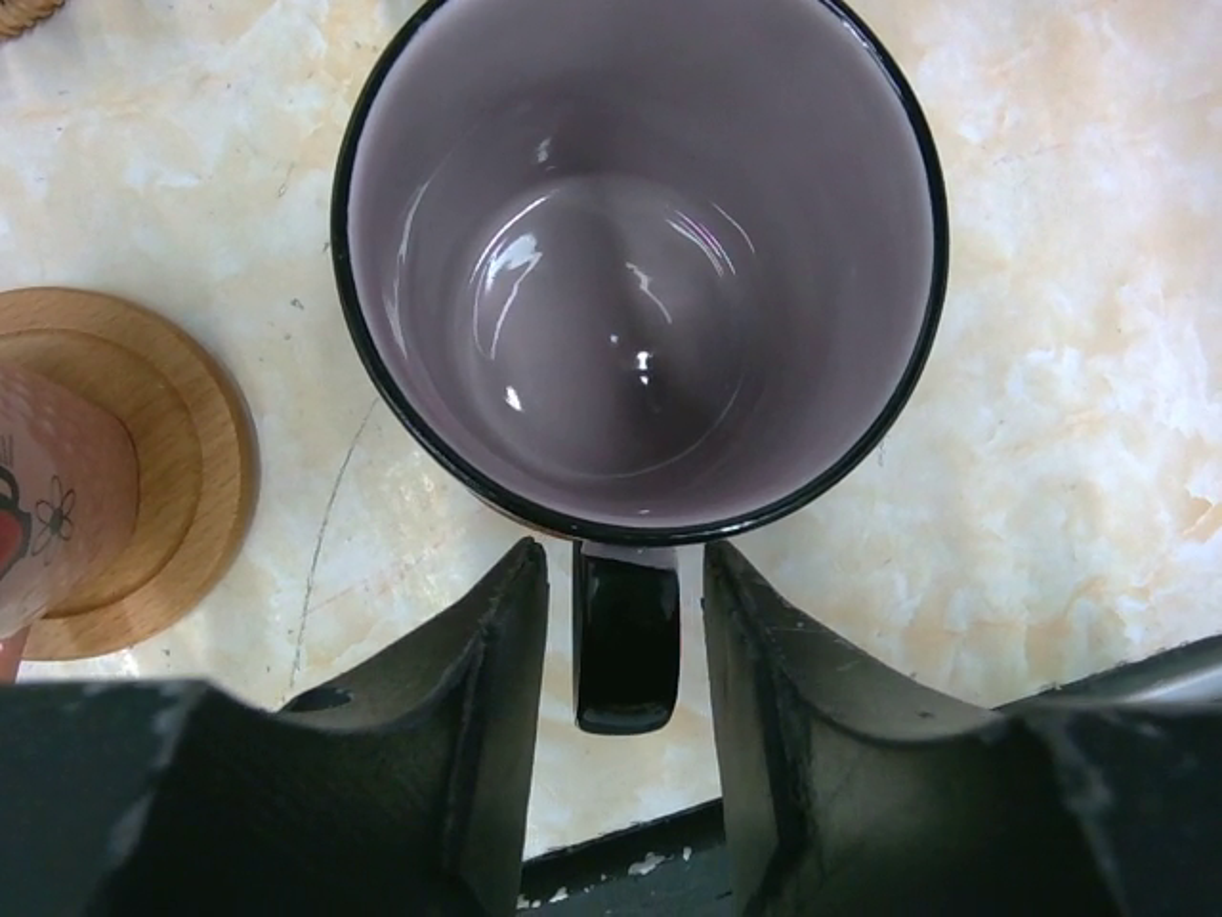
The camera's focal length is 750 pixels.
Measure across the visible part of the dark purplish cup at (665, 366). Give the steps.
True size ≈ 7.7 cm
Endpoints: (367, 366), (921, 366)
Size in pixels = 921 - 367 = 554 px
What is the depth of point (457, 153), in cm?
12.5
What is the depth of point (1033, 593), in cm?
21.3
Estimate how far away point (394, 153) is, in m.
0.107
